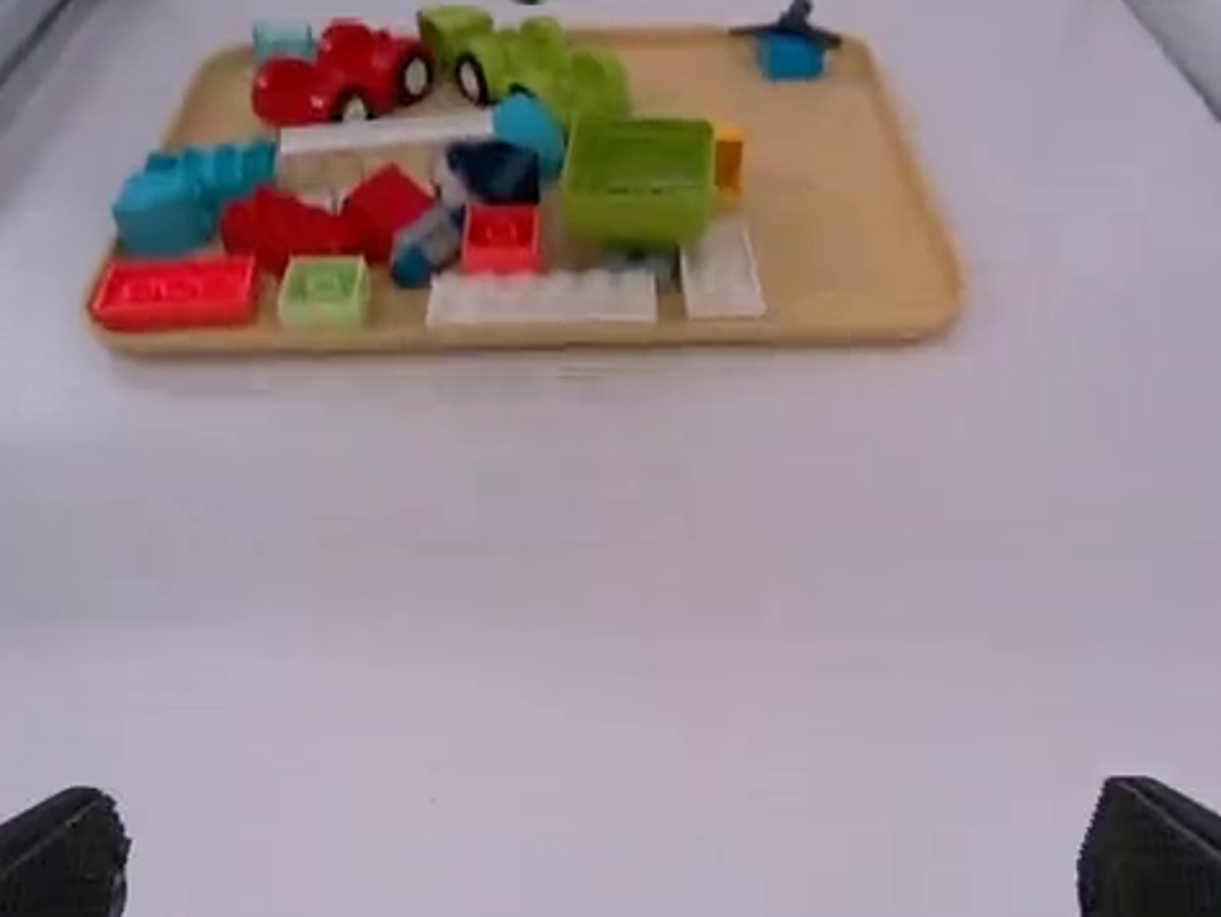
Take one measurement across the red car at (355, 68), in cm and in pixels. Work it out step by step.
Actual span ~ 9.6 cm
Opposite edges: (253, 81), (432, 60)
Span in the image = sqrt((432 - 253)**2 + (81 - 60)**2) = 180 px
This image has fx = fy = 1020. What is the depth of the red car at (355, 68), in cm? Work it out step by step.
Distance from the camera = focal length * actual span / span in the image = 1020 * 9.6 / 180 = 54.4 cm
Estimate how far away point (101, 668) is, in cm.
32.6
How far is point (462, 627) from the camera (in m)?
0.334
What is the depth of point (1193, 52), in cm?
60.3
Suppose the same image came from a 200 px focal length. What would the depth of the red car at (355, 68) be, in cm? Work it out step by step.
Distance from the camera = focal length * actual span / span in the image = 200 * 9.6 / 180 = 10.7 cm
